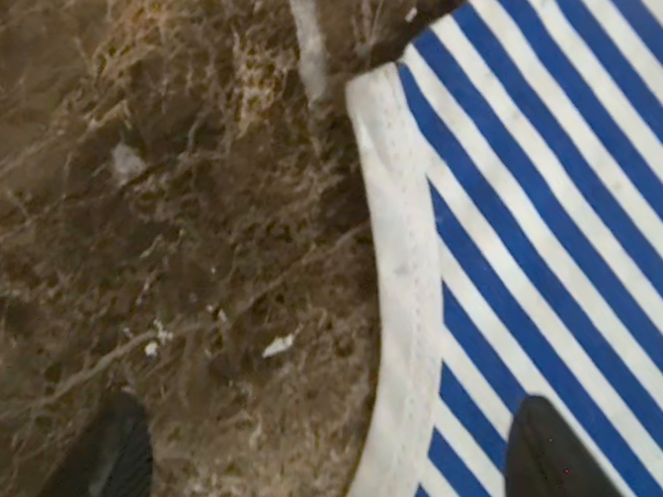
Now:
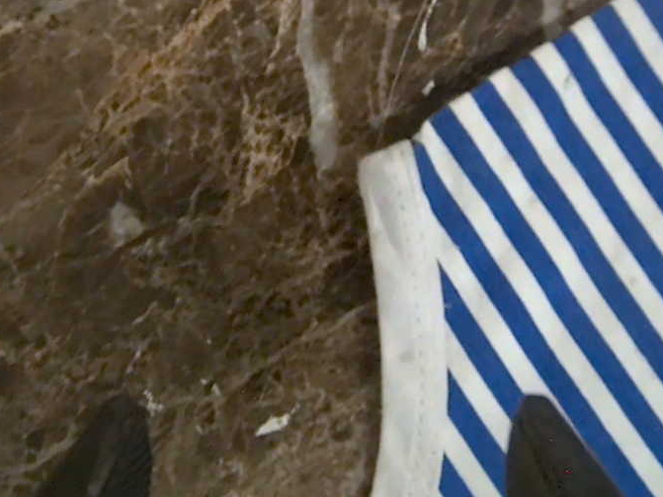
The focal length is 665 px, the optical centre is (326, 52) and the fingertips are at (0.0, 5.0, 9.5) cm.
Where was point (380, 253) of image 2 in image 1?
[371, 171]
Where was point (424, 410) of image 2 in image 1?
[421, 320]
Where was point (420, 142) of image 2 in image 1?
[405, 64]
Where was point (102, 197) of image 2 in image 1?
[104, 138]
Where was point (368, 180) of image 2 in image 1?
[355, 101]
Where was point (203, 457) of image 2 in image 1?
[213, 380]
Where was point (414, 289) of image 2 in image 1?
[405, 204]
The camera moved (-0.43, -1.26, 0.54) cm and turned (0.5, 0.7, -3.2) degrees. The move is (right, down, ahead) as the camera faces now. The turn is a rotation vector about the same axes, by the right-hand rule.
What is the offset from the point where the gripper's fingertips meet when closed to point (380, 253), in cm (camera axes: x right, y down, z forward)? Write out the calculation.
In image 1: (371, 171)
Lens distortion: small
Corrected for the turn = (371, 171) rotated by (-0.5, -0.7, 3.2) degrees = (356, 179)
Disparity in y = 179 - 253 = -74 px
Pixels from centre = 179 - 52 = 127 px
Depth = (focal length * move down - pixels from centre * move ahead) / disparity = (665 * (-1.26) - 127 * 0.54) / (-74) = (-837.9 - 68.58) / (-74) = -906.48 / (-74) = 12.2 cm
Right of the camera ≈ 1.0 cm
Down from the camera ≈ 3.5 cm
Offset = (right, down, depth) - fingertips = (1.0, 3.5, 12.2) - (0.0, 5.0, 9.5) = (1.0, -1.5, 2.7) cm
Would closing now pinch that exact spot? no
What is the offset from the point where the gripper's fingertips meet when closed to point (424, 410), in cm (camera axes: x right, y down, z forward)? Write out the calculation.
In image 1: (421, 320)
Lens distortion: small
Corrected for the turn = (421, 320) rotated by (-0.5, -0.7, 3.2) degrees = (398, 331)
Disparity in y = 331 - 410 = -79 px
Pixels from centre = 331 - 52 = 279 px
Depth = (focal length * move down - pixels from centre * move ahead) / disparity = (665 * (-1.26) - 279 * 0.54) / (-79) = (-837.9 - 150.66) / (-79) = -988.56 / (-79) = 12.5 cm
Right of the camera ≈ 1.8 cm
Down from the camera ≈ 6.3 cm
Offset = (right, down, depth) - fingertips = (1.8, 6.3, 12.5) - (0.0, 5.0, 9.5) = (1.8, 1.3, 3.0) cm
Would closing now pinch that exact spot? no
